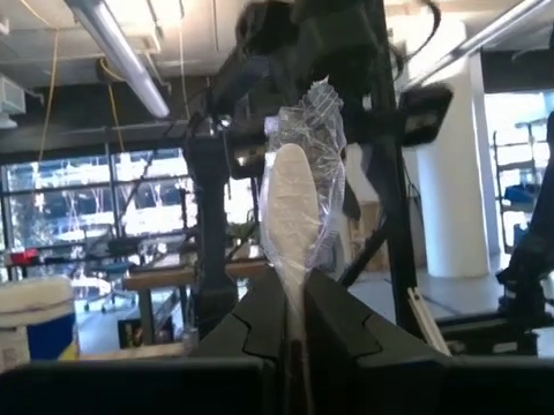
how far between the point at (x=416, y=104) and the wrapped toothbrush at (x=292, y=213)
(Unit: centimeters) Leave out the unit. 27.6
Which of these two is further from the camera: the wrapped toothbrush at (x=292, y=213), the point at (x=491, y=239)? point at (x=491, y=239)
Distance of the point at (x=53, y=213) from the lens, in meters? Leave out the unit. 4.296
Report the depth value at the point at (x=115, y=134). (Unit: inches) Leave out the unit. 174.2
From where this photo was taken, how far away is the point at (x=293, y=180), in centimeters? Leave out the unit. 10.5
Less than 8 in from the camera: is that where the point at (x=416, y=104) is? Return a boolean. False
